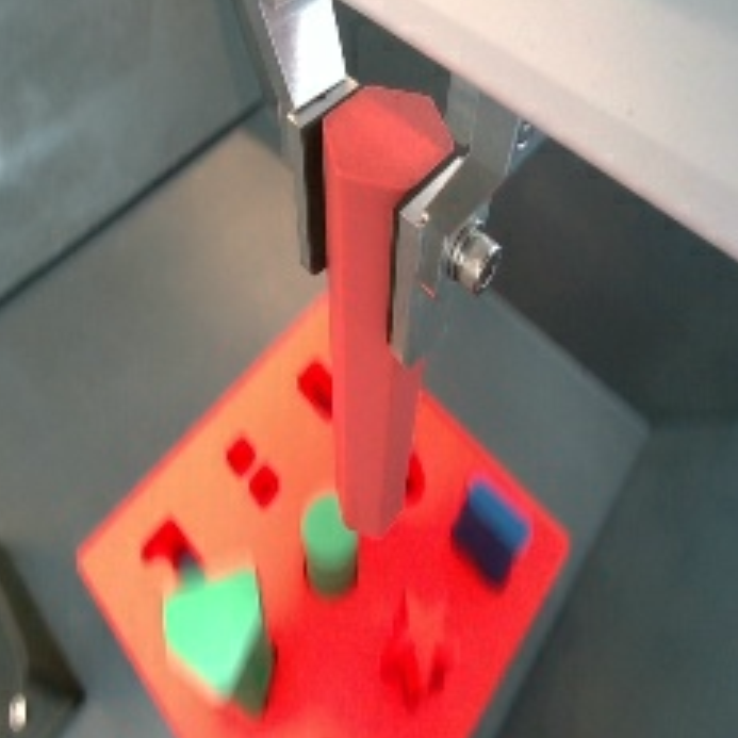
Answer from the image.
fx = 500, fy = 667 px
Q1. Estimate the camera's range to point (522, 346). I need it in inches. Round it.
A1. 18 inches

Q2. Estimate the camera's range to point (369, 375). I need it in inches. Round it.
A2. 6 inches

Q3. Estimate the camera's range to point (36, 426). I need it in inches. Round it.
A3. 16 inches

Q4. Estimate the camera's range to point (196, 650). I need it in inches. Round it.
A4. 8 inches

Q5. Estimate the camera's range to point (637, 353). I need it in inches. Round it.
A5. 16 inches

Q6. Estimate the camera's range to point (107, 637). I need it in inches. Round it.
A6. 13 inches

